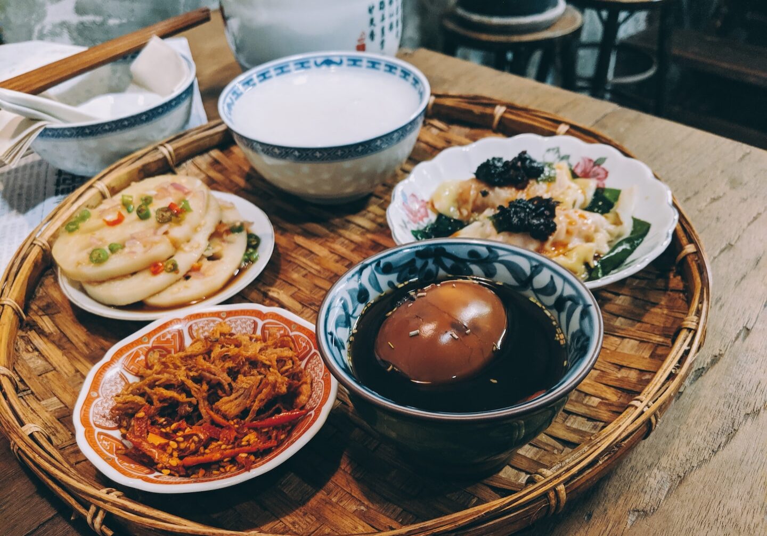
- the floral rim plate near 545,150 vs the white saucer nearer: white saucer
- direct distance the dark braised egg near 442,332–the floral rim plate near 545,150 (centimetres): 21
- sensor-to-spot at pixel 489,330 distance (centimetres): 31
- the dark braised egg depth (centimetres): 31
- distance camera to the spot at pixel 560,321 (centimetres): 32
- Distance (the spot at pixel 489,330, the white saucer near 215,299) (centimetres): 15
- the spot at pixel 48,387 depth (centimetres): 36
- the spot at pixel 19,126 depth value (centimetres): 45
